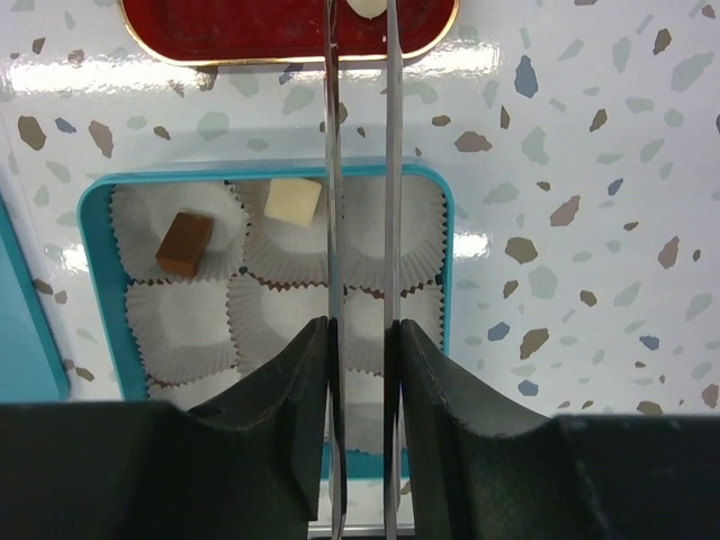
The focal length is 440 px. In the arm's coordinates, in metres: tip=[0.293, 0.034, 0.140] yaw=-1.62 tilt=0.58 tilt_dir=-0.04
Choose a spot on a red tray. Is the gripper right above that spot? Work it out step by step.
Red tray: at (188, 33)
Where the gripper would land: (368, 244)
Gap right in the image ~ -0.096 m
Gap up in the image ~ 0.117 m
Image right, in the arm's axes = (cos(yaw), sin(yaw)) = (cos(-1.62), sin(-1.62)) = (-0.049, -0.999)
Image up, in the arm's axes = (-sin(yaw), cos(yaw)) = (0.999, -0.049)
Move = gap right * image right + gap up * image up = -0.096 * (-0.049, -0.999) + 0.117 * (0.999, -0.049) = (0.122, 0.090) m
New position = tip + move = (0.293, 0.034) + (0.122, 0.090) = (0.415, 0.124) m
Distance to move = sqrt(0.122**2 + 0.090**2) = 0.152 m
Lined up (within 0.02 m)? 0.152 >= 0.02, so no
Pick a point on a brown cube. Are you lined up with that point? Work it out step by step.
Brown cube: at (178, 255)
Where the gripper would land: (368, 244)
Gap right in the image ~ -0.103 m
Gap up in the image ~ 0.002 m
Image right, in the arm's axes = (cos(yaw), sin(yaw)) = (cos(-1.62), sin(-1.62)) = (-0.049, -0.999)
Image up, in the arm's axes = (-sin(yaw), cos(yaw)) = (0.999, -0.049)
Move = gap right * image right + gap up * image up = -0.103 * (-0.049, -0.999) + 0.002 * (0.999, -0.049) = (0.007, 0.103) m
New position = tip + move = (0.293, 0.034) + (0.007, 0.103) = (0.300, 0.137) m
Distance to move = sqrt(0.007**2 + 0.103**2) = 0.103 m
Lined up (within 0.02 m)? 0.103 >= 0.02, so no
